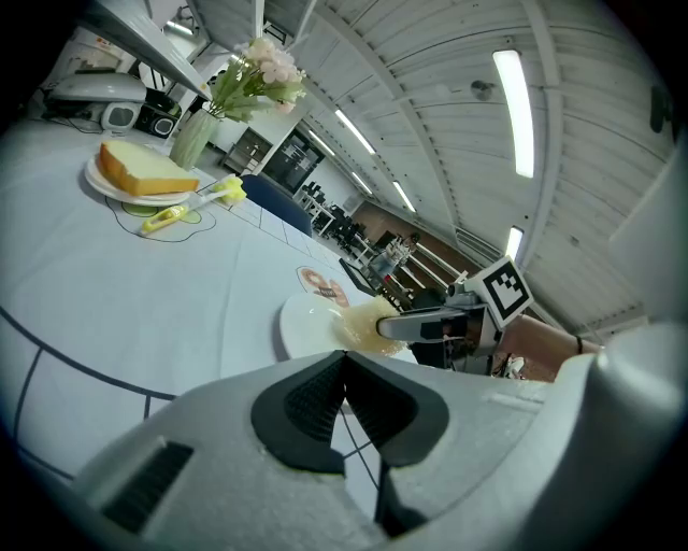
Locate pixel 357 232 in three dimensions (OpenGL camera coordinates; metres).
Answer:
(0.357, 1.056, -4.334)

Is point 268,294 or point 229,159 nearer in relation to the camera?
point 268,294

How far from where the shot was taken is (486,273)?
149 millimetres

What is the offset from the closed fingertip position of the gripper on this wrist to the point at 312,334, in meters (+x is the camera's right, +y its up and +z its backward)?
(-0.045, -0.019, -0.069)

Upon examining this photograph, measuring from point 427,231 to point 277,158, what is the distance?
4.671m

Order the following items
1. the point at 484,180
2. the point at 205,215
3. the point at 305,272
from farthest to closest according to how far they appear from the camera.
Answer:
the point at 484,180, the point at 305,272, the point at 205,215

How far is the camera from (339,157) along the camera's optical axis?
3.995m

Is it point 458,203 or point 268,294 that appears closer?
point 268,294

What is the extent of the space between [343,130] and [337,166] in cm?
99.3

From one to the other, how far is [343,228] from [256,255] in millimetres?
4254

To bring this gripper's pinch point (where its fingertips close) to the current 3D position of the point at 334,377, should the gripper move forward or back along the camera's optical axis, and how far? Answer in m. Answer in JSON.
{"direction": "back", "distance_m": 0.022}

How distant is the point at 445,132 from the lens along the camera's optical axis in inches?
68.11

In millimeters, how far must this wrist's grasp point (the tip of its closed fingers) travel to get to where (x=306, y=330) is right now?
83

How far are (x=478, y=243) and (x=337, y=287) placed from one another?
4.375 metres

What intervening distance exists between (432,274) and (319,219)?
130.43 inches

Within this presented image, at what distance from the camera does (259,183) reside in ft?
1.437

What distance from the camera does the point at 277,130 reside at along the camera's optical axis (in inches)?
128.83

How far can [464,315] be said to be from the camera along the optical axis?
159 millimetres

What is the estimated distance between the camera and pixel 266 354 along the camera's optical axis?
11.8cm

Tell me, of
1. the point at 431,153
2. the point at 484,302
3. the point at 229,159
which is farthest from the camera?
the point at 229,159

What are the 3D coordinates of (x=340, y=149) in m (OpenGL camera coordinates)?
(-0.113, 3.443, -3.923)

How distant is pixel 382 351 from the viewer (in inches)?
7.72

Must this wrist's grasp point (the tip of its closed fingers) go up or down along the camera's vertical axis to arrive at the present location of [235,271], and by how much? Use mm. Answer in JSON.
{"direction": "up", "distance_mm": 53}

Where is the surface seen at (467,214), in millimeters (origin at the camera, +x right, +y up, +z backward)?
(2700, 1257, -2971)

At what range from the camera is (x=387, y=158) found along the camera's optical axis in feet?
11.258

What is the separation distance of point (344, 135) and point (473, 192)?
129.01 inches

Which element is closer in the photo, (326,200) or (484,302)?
(484,302)
